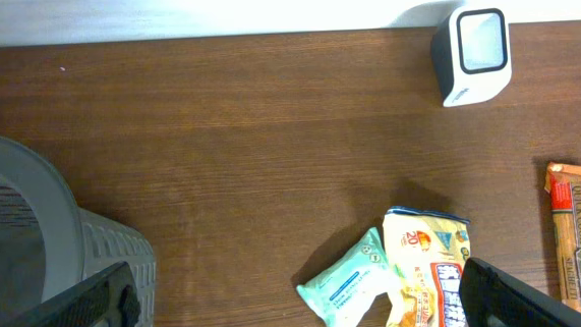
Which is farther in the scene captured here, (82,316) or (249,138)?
(249,138)

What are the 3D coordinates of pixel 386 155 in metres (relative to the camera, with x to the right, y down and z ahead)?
(0.142, -0.012, 0.486)

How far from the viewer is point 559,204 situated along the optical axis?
46.1 cm

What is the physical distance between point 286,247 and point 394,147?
0.705ft

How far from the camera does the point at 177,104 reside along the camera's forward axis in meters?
0.487

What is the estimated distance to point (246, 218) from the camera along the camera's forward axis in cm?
45.6

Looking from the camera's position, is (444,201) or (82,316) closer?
(82,316)

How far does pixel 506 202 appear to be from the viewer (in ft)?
1.572

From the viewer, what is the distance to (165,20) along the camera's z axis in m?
0.474

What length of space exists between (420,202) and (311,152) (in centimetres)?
17.3

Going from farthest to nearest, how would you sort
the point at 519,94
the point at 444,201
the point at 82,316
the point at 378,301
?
the point at 519,94 > the point at 444,201 > the point at 378,301 > the point at 82,316

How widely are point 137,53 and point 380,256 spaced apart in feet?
1.486

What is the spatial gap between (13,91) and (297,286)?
48.5cm

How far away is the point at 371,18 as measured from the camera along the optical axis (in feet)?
1.676

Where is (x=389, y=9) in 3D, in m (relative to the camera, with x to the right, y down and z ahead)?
(0.150, -0.233, 0.492)

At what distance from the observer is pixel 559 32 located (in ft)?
1.809

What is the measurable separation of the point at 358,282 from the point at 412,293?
6.8cm

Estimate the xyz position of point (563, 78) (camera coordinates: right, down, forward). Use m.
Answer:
(0.456, -0.141, 0.532)

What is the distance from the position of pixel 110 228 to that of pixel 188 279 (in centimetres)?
16.4

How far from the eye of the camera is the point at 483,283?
8.2 cm

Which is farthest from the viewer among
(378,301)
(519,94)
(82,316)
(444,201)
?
(519,94)

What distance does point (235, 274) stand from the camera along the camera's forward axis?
1.438 feet
